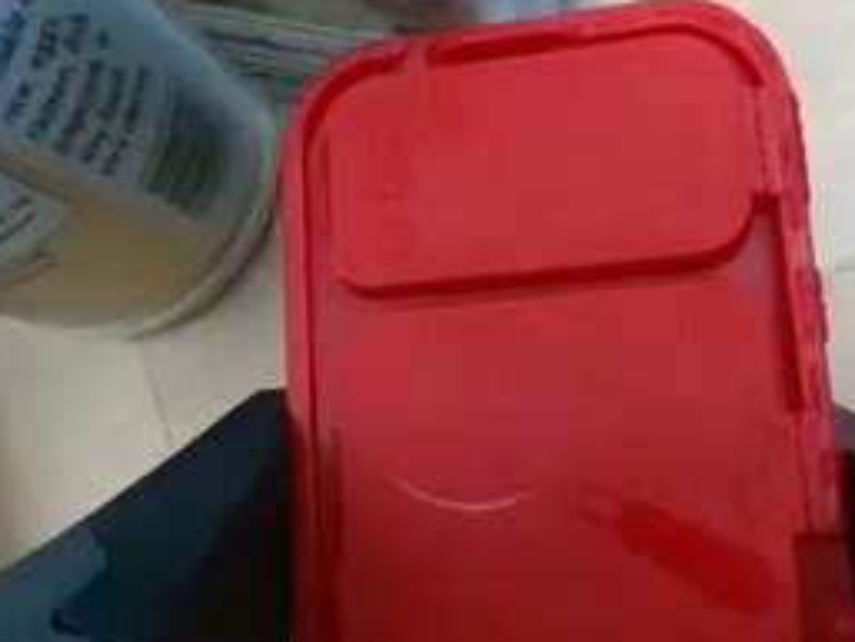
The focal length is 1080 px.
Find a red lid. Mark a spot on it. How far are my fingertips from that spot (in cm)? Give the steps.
Where the fingertips would meet: pixel (519, 449), depth ≈ 11.0 cm
Red lid: pixel (577, 577), depth ≈ 8.6 cm
Ahead = object depth - fingertip depth = 8.6 - 11.0 = -2.4 cm
Right of the fingertips ≈ 0.2 cm
Down from the fingertips ≈ 0.6 cm
Distance = sqrt(ahead^2 + right^2 + down^2) = sqrt((-2.4)^2 + 0.2^2 + 0.6^2) = 2.5 cm
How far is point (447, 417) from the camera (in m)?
0.091
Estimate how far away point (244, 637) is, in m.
0.081
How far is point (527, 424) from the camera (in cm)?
8.9
